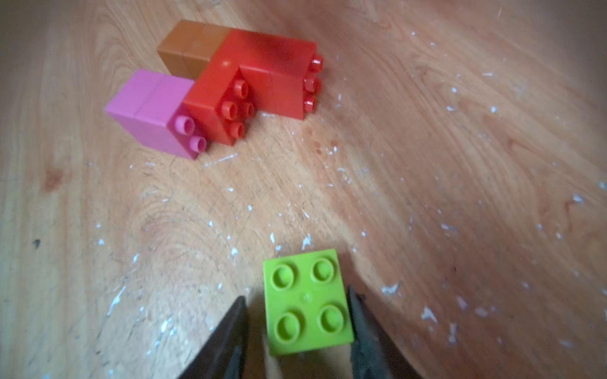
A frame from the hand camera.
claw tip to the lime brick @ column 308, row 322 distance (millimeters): 13
